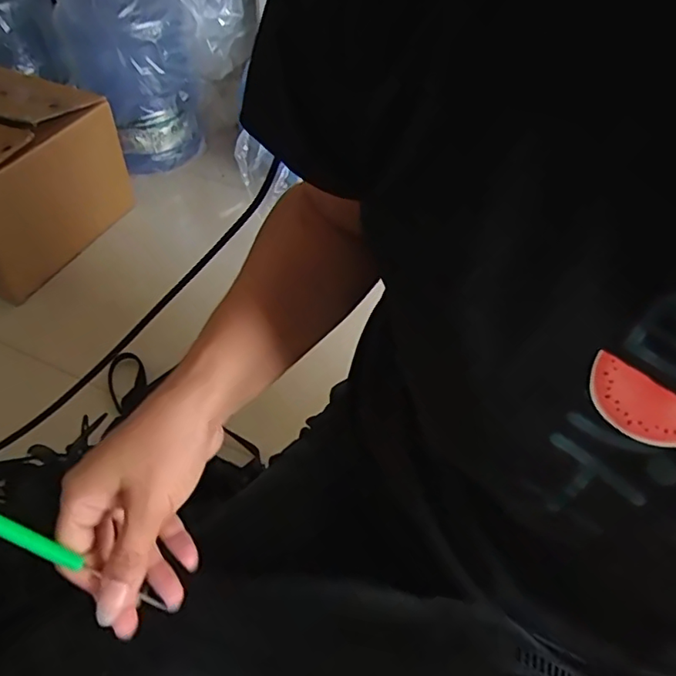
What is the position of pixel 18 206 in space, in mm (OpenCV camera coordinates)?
(-610, -252, 1008)

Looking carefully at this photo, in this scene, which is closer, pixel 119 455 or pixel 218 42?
pixel 119 455

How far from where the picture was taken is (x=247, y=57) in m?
1.62

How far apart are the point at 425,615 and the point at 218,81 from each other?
1550mm

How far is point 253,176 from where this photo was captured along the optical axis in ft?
3.37

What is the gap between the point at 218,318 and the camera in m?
0.35

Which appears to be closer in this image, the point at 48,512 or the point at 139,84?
the point at 48,512

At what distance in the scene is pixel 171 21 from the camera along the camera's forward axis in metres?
1.20

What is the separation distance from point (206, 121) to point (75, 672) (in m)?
1.35

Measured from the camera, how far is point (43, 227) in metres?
1.11

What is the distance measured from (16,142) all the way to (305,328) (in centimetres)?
82.6

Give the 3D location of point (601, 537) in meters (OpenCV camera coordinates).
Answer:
(0.103, 0.078, 0.232)

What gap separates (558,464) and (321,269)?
0.23 metres

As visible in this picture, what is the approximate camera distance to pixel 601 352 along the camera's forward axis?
21.2 centimetres

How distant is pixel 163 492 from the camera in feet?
0.98

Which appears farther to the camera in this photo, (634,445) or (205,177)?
(205,177)

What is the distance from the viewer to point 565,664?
316mm

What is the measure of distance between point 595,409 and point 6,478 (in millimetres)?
836

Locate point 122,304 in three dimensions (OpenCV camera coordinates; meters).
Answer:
(-0.483, -0.077, 1.211)

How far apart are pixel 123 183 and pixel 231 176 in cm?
29.7

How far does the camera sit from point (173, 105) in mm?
1283

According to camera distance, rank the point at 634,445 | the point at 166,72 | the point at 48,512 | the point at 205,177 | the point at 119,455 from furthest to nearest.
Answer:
the point at 205,177 > the point at 166,72 > the point at 48,512 > the point at 119,455 > the point at 634,445

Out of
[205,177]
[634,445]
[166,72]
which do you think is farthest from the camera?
[205,177]
